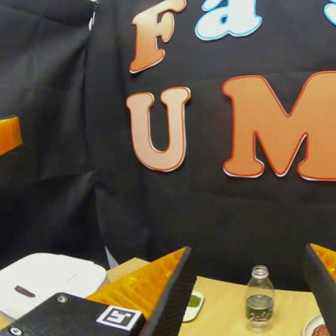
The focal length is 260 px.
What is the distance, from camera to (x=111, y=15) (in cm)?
107.7

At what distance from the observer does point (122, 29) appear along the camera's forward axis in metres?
1.019

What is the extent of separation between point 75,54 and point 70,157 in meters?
0.610

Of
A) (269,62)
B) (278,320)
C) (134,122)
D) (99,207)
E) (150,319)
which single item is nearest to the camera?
(150,319)

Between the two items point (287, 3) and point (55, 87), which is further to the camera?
point (55, 87)

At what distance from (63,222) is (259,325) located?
3.460 ft

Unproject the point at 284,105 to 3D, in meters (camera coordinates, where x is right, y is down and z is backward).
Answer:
(0.310, -0.189, -0.607)

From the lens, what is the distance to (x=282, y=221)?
66.0 centimetres

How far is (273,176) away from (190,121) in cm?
33.6

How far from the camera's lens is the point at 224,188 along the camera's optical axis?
766 millimetres

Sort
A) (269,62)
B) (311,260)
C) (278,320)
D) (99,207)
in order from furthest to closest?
(99,207) → (269,62) → (278,320) → (311,260)

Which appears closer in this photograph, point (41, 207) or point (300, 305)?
point (300, 305)

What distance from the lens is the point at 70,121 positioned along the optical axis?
1221 mm

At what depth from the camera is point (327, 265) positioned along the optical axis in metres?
0.106

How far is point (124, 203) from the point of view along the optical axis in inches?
46.23

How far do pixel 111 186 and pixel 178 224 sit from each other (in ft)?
1.436

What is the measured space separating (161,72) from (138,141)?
305mm

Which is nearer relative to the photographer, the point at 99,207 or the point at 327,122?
the point at 327,122

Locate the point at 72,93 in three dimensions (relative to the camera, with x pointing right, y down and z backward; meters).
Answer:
(-0.523, -0.406, -1.216)

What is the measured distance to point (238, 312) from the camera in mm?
558

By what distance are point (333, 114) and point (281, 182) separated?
255 mm

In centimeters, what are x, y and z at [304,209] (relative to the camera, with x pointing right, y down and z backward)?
(36.3, 14.2, -61.4)

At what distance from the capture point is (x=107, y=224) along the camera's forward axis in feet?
4.198
